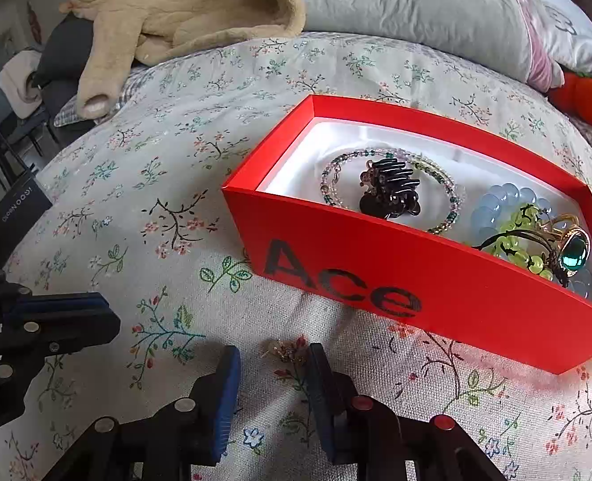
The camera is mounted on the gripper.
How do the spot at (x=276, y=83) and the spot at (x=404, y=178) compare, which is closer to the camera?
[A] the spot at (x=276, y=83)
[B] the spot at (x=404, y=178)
B
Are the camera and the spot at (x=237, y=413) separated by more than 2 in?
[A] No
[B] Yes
B
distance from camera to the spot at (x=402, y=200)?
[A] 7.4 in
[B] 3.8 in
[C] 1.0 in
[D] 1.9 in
B
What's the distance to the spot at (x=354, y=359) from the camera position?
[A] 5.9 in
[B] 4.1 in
B
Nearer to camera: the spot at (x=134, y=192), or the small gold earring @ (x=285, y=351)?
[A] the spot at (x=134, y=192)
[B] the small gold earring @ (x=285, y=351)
B
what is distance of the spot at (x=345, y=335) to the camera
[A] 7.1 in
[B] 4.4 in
B
